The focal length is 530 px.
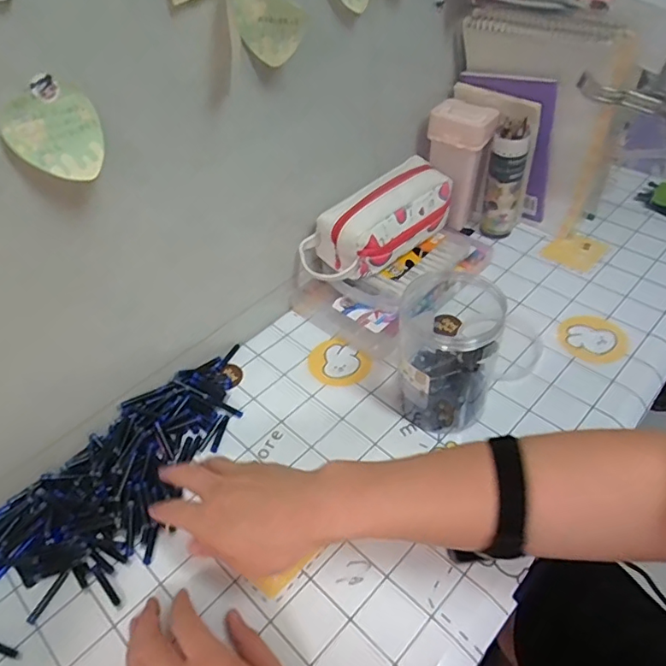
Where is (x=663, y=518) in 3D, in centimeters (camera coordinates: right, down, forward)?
(20.2, 11.4, 32.4)

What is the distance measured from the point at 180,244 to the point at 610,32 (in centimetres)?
56.8

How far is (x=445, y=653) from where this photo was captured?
17.04 inches

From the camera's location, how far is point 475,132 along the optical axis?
72.3cm

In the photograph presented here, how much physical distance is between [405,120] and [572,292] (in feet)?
1.107

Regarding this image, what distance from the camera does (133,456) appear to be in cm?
55.2

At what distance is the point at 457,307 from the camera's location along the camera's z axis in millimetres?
733

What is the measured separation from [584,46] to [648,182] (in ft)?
1.154

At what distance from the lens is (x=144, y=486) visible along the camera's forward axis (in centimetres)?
54.0

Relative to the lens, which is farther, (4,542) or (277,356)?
(277,356)

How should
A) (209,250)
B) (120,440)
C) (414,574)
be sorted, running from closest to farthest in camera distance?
(414,574), (120,440), (209,250)

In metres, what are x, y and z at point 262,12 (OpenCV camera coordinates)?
(-0.064, -0.290, 0.477)

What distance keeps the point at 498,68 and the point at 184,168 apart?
18.20 inches

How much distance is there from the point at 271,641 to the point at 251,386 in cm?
28.2

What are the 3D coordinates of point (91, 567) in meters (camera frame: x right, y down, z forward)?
(-0.227, 0.220, 0.491)

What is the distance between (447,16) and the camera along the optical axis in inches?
27.86

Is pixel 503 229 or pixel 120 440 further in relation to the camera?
pixel 503 229

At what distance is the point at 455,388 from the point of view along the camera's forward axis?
577 mm

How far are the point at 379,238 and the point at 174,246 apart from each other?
24.5 cm

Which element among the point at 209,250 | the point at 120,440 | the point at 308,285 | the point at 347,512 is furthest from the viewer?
the point at 308,285

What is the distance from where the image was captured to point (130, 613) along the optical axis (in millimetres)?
466

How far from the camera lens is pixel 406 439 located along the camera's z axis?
0.581 meters

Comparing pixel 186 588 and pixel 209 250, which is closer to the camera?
pixel 186 588
